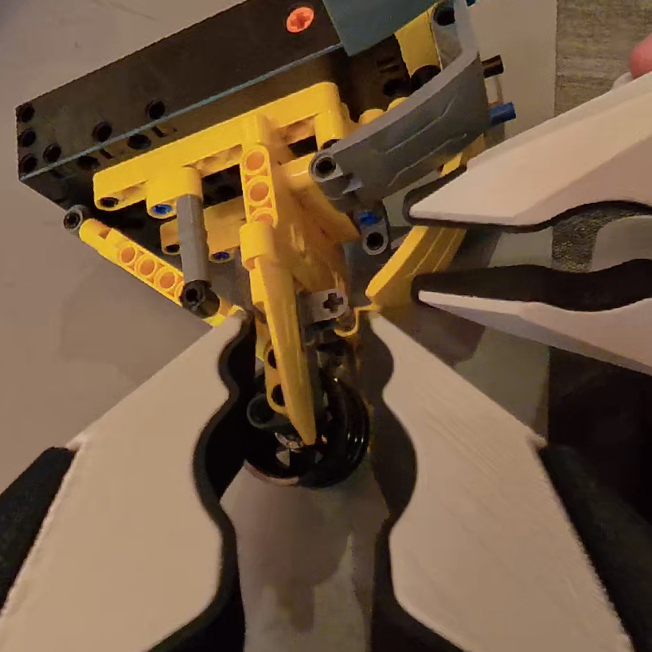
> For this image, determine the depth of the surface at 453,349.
20.1 centimeters
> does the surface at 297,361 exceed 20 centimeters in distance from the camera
no
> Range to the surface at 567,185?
12.7 centimeters
